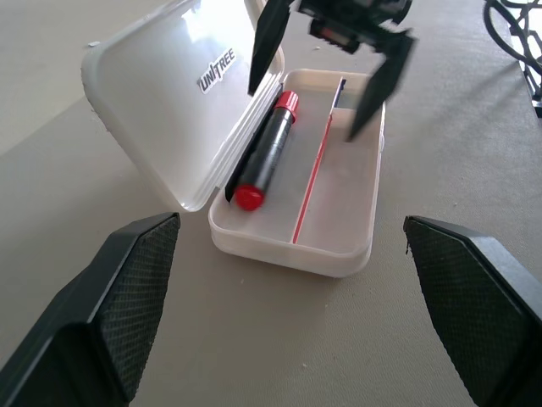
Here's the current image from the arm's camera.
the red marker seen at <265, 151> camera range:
219 mm
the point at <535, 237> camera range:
174 mm
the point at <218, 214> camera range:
192 mm
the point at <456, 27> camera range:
386 mm
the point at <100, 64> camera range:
138 mm
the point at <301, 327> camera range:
147 mm
